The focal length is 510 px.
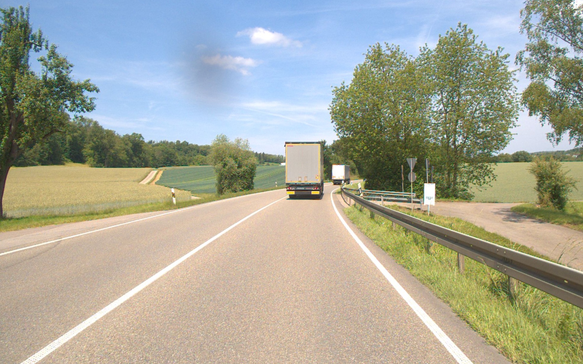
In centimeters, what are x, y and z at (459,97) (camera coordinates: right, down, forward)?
(1501, -723, 4565)

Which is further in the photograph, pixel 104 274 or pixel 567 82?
pixel 567 82

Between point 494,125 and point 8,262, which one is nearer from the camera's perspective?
point 8,262

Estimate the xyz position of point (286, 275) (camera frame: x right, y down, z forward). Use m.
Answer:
(-0.09, 1.43, 8.27)

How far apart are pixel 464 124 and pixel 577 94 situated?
17778 mm

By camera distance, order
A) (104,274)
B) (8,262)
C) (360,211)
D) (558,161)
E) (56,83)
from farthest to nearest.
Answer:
(558,161) > (56,83) > (360,211) > (8,262) > (104,274)

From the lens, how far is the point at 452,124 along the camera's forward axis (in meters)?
44.1

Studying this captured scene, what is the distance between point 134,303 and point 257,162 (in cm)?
7152

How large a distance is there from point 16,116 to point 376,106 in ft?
94.6

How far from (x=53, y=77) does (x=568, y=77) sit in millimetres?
26419

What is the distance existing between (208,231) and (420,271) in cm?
809

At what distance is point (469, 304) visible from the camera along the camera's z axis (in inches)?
236

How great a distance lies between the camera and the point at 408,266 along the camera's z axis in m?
9.13

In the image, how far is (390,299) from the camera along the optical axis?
6.59m

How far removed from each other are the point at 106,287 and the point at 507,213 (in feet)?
99.6

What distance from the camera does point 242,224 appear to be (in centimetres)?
1735

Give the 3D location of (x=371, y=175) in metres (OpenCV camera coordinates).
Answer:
(7.77, -0.64, 49.87)

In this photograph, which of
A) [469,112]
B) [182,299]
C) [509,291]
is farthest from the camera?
[469,112]

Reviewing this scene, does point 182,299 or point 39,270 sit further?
point 39,270

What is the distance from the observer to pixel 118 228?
1619 centimetres

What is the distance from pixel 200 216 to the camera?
20.4 m

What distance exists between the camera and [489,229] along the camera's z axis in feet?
87.2

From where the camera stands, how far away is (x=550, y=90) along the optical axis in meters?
27.9
